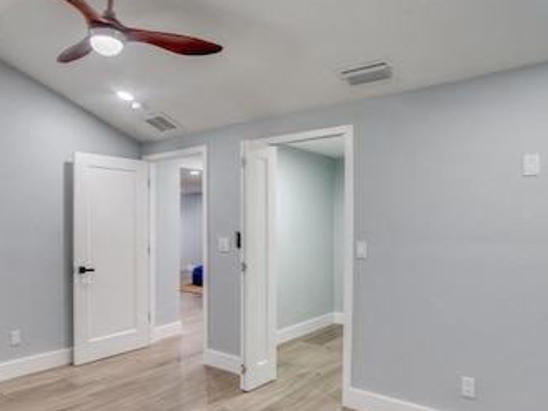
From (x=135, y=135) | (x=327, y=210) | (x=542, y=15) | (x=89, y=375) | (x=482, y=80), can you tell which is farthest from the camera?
(x=327, y=210)

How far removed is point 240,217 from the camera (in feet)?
12.0

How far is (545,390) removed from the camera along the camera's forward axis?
8.56ft

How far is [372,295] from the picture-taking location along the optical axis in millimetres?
3199

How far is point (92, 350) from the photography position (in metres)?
3.88

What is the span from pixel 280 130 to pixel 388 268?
1.50 m

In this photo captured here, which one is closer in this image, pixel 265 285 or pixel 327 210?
pixel 265 285

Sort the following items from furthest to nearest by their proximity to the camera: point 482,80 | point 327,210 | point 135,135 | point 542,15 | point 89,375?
point 327,210 → point 135,135 → point 89,375 → point 482,80 → point 542,15

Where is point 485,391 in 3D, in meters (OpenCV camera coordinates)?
(1.34, 1.23, 2.77)

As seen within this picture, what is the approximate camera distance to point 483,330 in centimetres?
281

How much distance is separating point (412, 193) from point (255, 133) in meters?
1.50

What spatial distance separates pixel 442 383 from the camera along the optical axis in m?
2.91

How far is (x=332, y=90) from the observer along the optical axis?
328 cm

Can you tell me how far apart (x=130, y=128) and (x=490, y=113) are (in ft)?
10.9

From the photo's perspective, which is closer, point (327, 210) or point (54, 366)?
point (54, 366)

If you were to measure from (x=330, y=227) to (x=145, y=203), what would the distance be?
2736 mm

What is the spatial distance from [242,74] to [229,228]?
1.47 meters

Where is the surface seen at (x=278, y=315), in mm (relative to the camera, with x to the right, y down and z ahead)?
(14, 1366, 4924)

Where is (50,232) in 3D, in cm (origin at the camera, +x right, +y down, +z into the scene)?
(-226, 27, 376)

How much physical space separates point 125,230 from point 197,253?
7.07 m

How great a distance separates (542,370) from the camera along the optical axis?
2.63 meters

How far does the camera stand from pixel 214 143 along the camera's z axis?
412 cm
